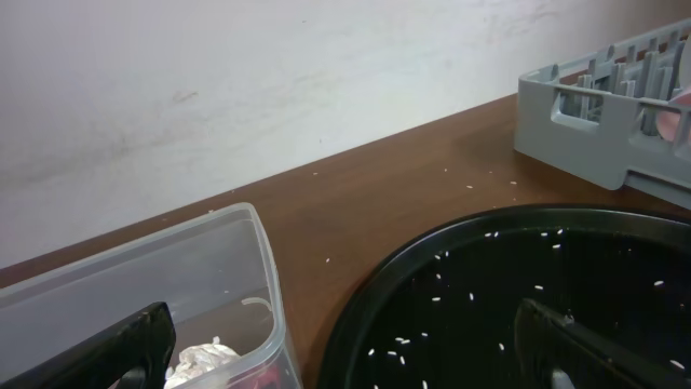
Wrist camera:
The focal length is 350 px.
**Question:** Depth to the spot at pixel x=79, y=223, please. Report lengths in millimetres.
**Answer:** about 564 mm

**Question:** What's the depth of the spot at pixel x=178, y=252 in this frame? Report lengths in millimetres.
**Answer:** about 326 mm

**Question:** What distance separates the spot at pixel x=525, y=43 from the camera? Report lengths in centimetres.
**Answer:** about 67.1 cm

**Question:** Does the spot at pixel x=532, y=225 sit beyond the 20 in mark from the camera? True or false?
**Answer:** false

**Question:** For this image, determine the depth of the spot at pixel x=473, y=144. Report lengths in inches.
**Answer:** about 22.0 in

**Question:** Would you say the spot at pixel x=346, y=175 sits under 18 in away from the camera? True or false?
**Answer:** false

